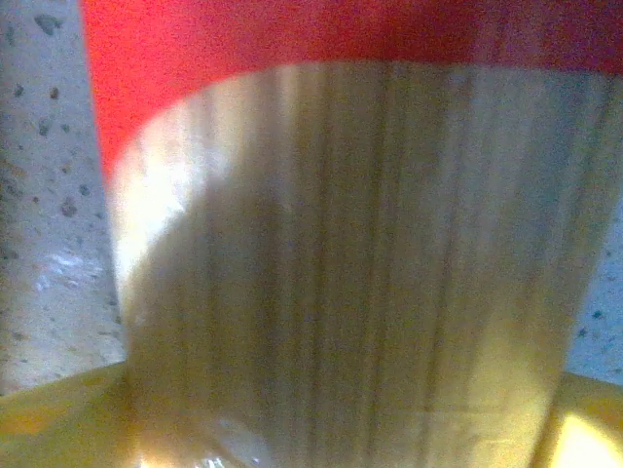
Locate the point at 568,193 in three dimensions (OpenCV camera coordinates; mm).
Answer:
(42, -7, 62)

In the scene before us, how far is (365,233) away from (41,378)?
0.297 ft

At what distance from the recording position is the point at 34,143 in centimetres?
7.4

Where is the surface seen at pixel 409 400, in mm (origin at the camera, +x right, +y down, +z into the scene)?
(17, 28, 66)

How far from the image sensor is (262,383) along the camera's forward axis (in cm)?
6.7

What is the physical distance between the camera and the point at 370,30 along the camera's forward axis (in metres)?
0.054

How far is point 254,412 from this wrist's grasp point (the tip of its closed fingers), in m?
0.027

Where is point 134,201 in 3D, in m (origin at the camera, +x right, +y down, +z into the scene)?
(-0.030, -0.006, 0.065)

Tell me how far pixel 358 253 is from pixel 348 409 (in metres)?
0.028

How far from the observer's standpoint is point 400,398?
6.6 centimetres

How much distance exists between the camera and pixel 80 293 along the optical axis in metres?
0.086

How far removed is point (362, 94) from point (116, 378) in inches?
2.86

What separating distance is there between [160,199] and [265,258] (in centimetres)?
2.0

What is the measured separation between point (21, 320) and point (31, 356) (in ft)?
0.033

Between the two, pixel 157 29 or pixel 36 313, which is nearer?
pixel 157 29

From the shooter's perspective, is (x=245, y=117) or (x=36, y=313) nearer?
(x=245, y=117)

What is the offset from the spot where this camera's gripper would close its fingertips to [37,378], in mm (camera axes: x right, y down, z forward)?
(-70, 0, 1)

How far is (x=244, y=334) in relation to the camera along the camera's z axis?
65 millimetres

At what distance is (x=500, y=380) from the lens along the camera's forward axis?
6.7cm

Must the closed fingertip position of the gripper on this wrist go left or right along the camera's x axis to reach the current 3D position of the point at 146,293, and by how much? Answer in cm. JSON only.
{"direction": "left", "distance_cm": 3.2}

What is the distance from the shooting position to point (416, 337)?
63 millimetres

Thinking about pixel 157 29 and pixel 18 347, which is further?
pixel 18 347

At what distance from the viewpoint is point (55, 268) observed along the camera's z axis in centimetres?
8.4

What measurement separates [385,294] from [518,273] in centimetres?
2.2
